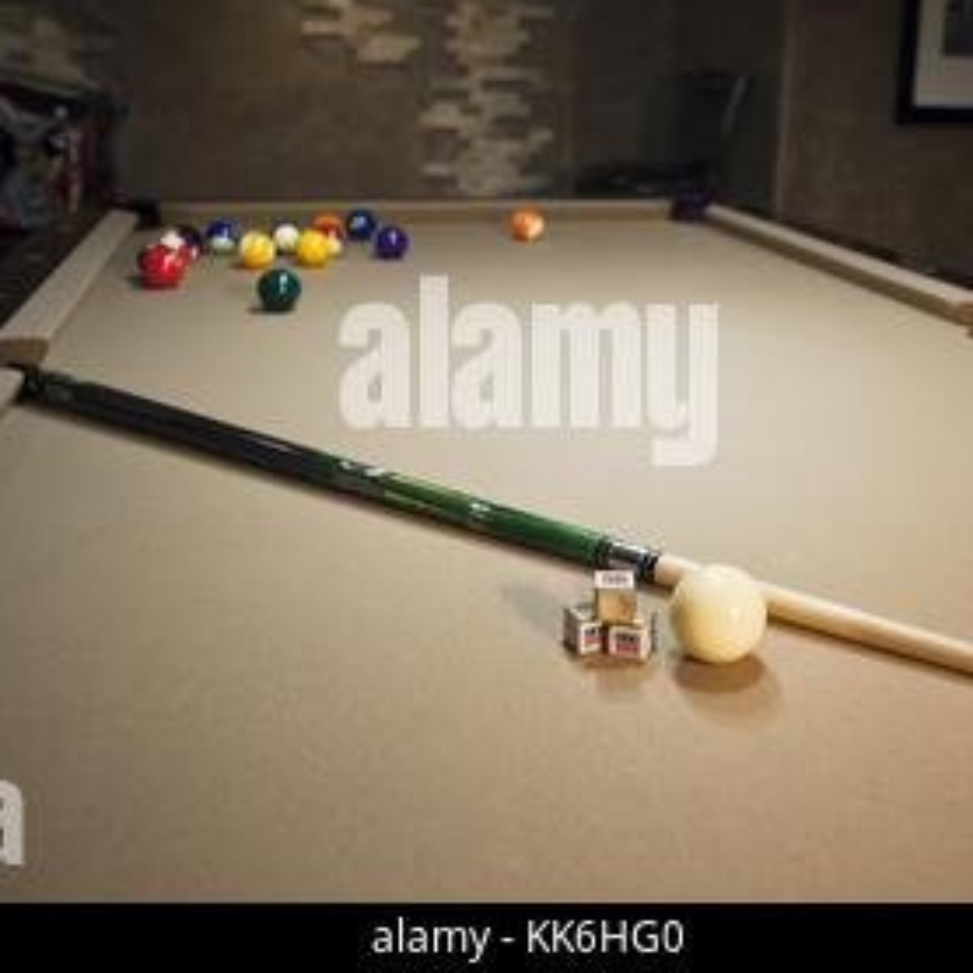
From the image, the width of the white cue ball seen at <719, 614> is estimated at 6 centimetres.
